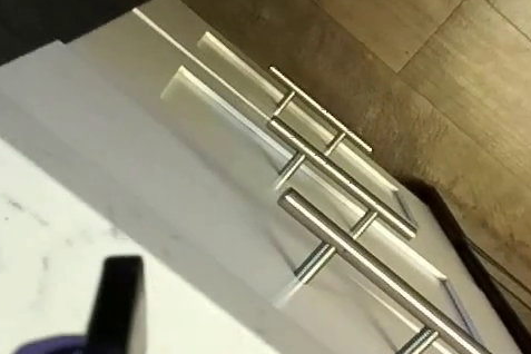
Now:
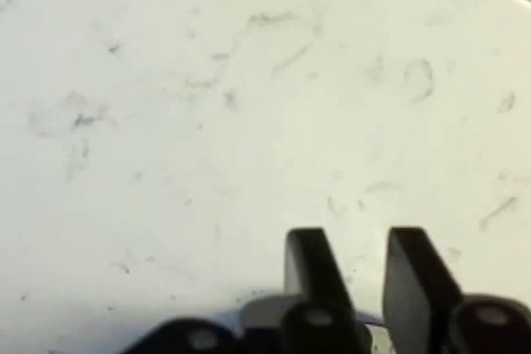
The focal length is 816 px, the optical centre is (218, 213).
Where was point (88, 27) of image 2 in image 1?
out of view
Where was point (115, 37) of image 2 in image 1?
out of view
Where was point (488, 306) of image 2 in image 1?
on the gripper
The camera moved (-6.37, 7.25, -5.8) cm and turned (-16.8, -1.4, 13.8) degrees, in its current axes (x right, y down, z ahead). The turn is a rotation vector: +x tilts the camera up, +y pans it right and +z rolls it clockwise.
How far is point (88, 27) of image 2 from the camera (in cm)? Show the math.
In image 1: out of view, so can't triangulate
Depth ≈ 37.6 cm
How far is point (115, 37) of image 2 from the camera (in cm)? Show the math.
In image 1: out of view, so can't triangulate
Depth ≈ 37.9 cm
